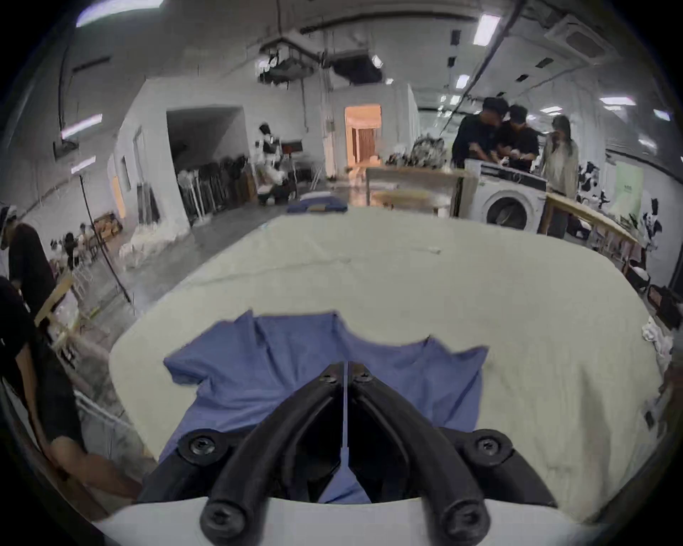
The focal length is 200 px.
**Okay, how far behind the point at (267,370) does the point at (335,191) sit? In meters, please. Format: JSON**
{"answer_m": 3.99}

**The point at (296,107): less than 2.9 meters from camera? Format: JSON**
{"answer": false}

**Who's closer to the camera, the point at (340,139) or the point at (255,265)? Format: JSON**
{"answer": "point at (255,265)"}

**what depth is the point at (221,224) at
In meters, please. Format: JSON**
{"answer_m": 3.00}

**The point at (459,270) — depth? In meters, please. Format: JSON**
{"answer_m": 0.48}

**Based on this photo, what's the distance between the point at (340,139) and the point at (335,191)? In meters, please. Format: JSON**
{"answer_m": 2.70}

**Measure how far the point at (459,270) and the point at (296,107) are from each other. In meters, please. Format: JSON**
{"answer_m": 6.61}

